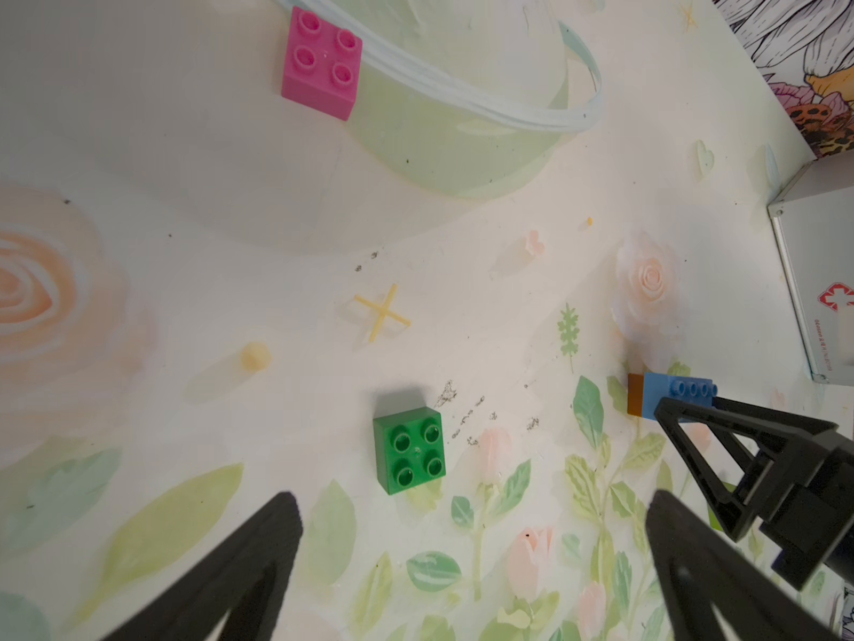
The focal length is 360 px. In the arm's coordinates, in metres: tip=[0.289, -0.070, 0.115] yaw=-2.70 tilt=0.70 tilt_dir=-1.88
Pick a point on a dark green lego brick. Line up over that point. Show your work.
Dark green lego brick: at (408, 432)
Going straight down, the gripper lands at: (378, 421)
Gap right in the picture ~ 0.012 m
Gap up in the picture ~ -0.005 m
Picture right, in the arm's axes = (cos(yaw), sin(yaw)) = (cos(-2.70), sin(-2.70)) = (-0.904, -0.427)
Picture up, in the arm's axes = (-sin(yaw), cos(yaw)) = (0.427, -0.904)
Move = gap right * picture right + gap up * picture up = 0.012 * (-0.904, -0.427) + (-0.005) * (0.427, -0.904) = (-0.013, -0.001) m
Goal = tip + move = (0.289, -0.070) + (-0.013, -0.001) = (0.276, -0.071) m
Distance to move = sqrt((-0.013)**2 + (-0.001)**2) = 0.013 m
Lined up before moving (within 0.02 m)? 0.013 < 0.02, so yes
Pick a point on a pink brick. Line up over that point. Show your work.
Pink brick: at (325, 49)
Going straight down, the gripper lands at: (378, 421)
Gap right in the picture ~ -0.026 m
Gap up in the picture ~ 0.166 m
Picture right, in the arm's axes = (cos(yaw), sin(yaw)) = (cos(-2.70), sin(-2.70)) = (-0.904, -0.427)
Picture up, in the arm's axes = (-sin(yaw), cos(yaw)) = (0.427, -0.904)
Move = gap right * picture right + gap up * picture up = -0.026 * (-0.904, -0.427) + 0.166 * (0.427, -0.904) = (0.094, -0.139) m
Goal = tip + move = (0.289, -0.070) + (0.094, -0.139) = (0.383, -0.209) m
Distance to move = sqrt(0.094**2 + (-0.139)**2) = 0.168 m
Lined up before moving (within 0.02 m)? 0.168 >= 0.02, so no
